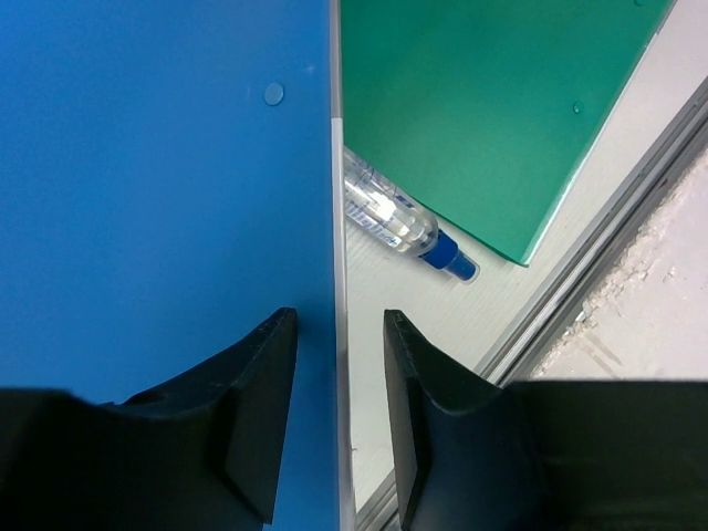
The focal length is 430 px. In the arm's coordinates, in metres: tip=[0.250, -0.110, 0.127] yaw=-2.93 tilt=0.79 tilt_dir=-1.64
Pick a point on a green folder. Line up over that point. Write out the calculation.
Green folder: pixel (480, 100)
Where the gripper would land: (339, 317)
Gap right in the picture ≈ 0.126 m
Gap up in the picture ≈ 0.109 m
Picture right, in the arm's axes = (cos(yaw), sin(yaw)) = (cos(-2.93), sin(-2.93)) = (-0.978, -0.210)
Picture up, in the arm's axes = (-sin(yaw), cos(yaw)) = (0.210, -0.978)
Move = gap right · picture right + gap up · picture up = 0.126 · (-0.978, -0.210) + 0.109 · (0.210, -0.978) = (-0.100, -0.133) m
Target = tip + move = (0.250, -0.110) + (-0.100, -0.133) = (0.150, -0.243) m
Length of the move = √((-0.100)² + (-0.133)²) = 0.166 m
Lined up to begin with (within 0.02 m)? 0.166 ≥ 0.02, so no
